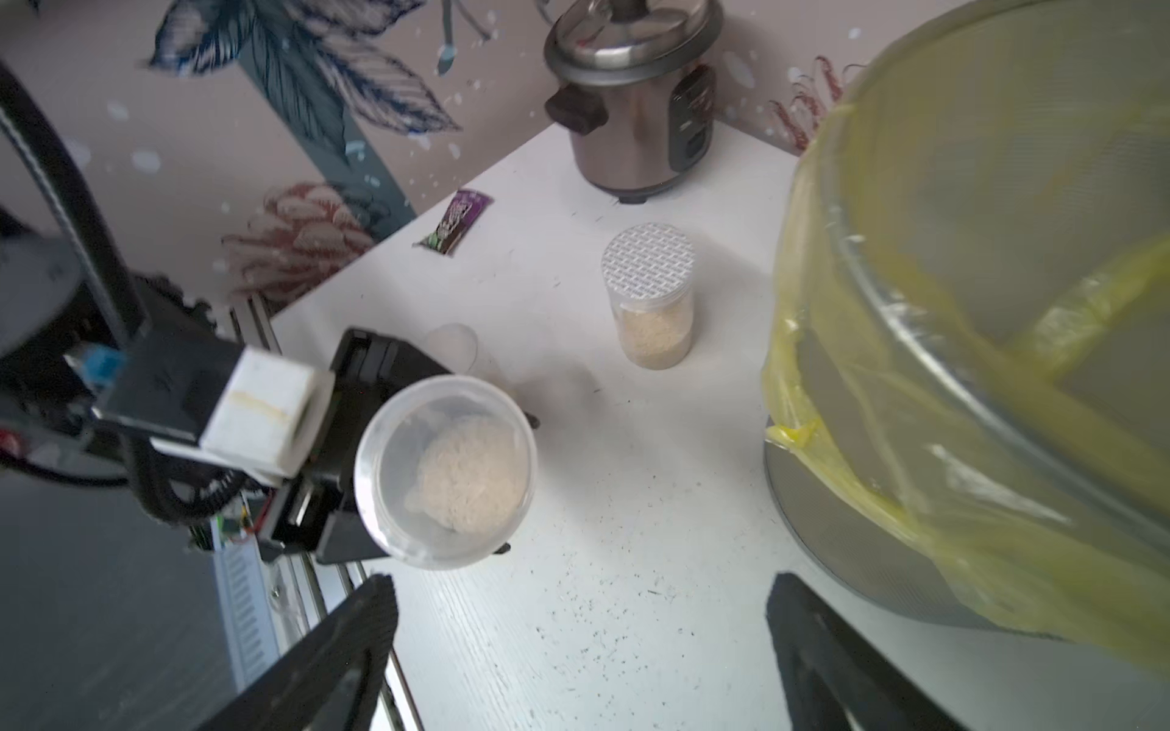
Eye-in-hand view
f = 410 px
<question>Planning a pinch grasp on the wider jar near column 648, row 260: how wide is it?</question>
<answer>about 74 millimetres</answer>
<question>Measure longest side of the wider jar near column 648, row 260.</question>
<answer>about 137 millimetres</answer>
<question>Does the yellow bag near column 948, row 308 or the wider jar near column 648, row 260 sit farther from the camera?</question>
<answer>the wider jar</answer>
